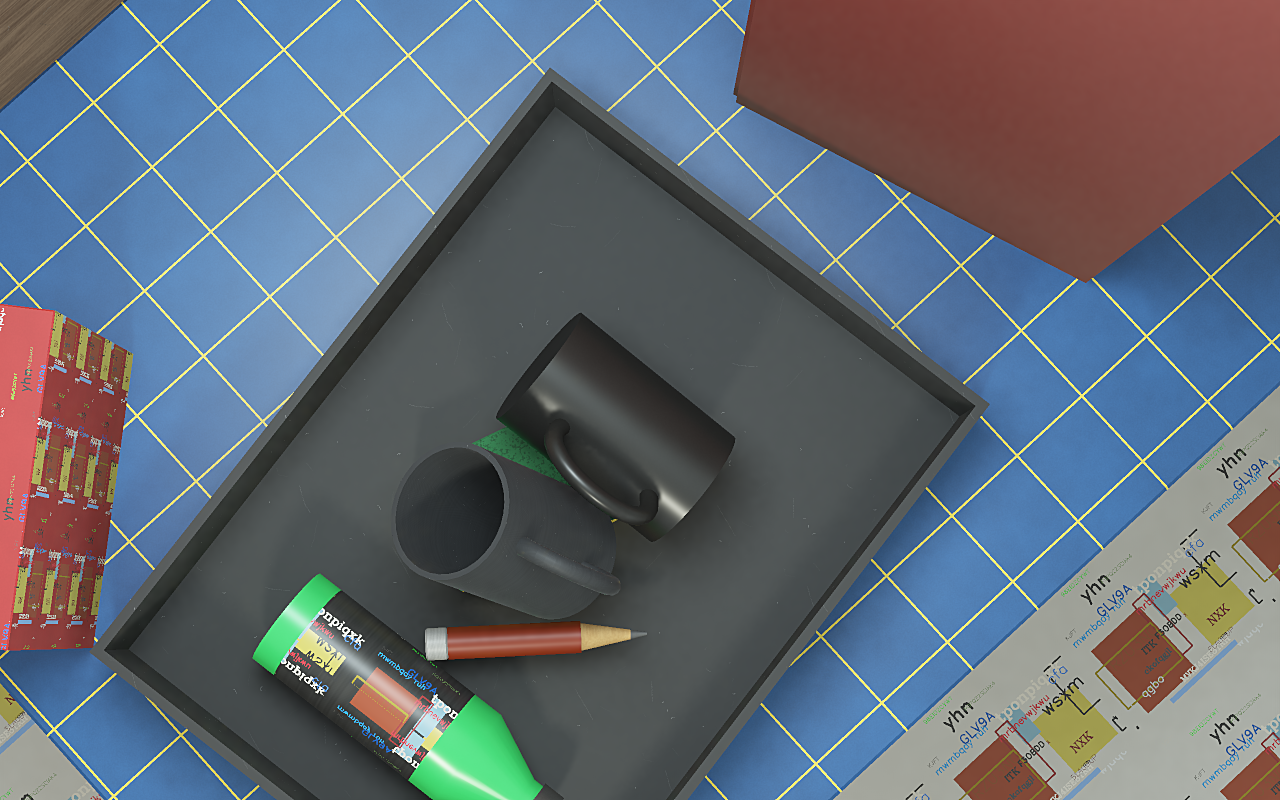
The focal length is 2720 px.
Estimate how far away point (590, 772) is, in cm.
151.7
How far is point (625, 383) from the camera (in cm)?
143.1
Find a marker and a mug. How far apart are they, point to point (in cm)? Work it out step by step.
Marker: pixel (520, 639), depth ≈ 147.9 cm
Mug: pixel (530, 546), depth ≈ 137.0 cm
Difference across the image ≈ 5.7 cm
Depth difference = 147.9 − 137.0 = 10.9 cm
Straight-line distance = √(difference across the image² + depth difference²) = √(5.7² + 10.9²) = 12.3 cm
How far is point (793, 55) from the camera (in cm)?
137.1
